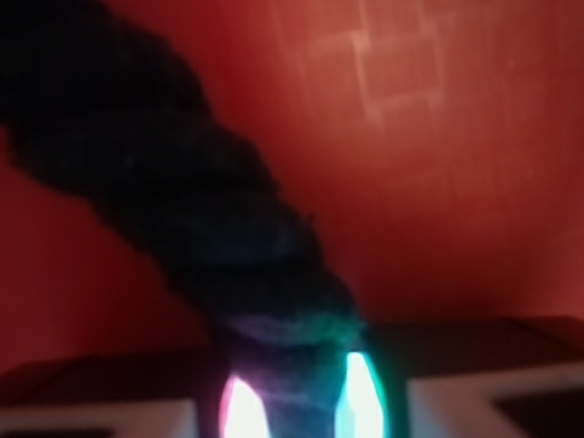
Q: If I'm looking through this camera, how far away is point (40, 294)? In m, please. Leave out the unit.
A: 0.060
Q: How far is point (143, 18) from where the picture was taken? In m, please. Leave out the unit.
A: 0.050
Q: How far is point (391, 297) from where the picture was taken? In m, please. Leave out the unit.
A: 0.064
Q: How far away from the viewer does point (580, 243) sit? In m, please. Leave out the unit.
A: 0.064
